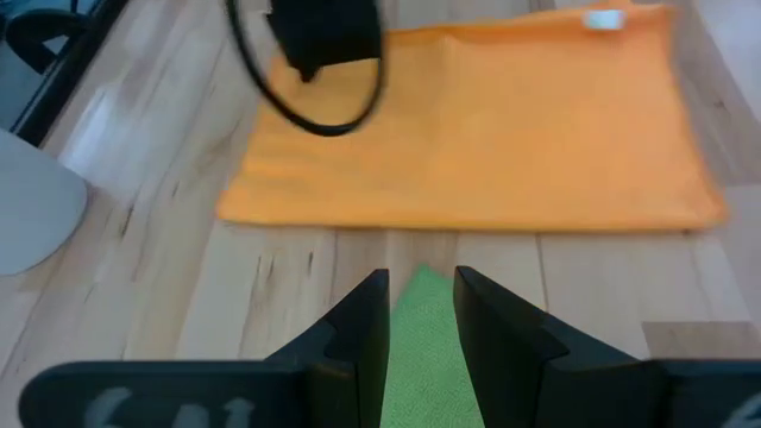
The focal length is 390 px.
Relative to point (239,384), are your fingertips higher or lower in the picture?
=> Higher.
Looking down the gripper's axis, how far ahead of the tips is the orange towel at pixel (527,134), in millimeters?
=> 163 millimeters.
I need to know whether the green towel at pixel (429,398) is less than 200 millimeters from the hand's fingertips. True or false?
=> True.
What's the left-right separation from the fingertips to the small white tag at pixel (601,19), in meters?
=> Right: 0.148 meters.
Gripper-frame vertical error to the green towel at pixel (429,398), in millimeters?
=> Down: 94 millimeters.
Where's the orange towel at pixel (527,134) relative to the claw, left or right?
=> Right.
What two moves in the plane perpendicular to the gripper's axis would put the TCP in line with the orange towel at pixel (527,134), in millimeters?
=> Right: 85 millimeters; up: 20 millimeters.
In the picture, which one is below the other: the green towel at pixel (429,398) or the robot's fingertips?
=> The green towel at pixel (429,398).
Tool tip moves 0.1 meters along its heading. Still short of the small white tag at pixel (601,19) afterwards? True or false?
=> True.
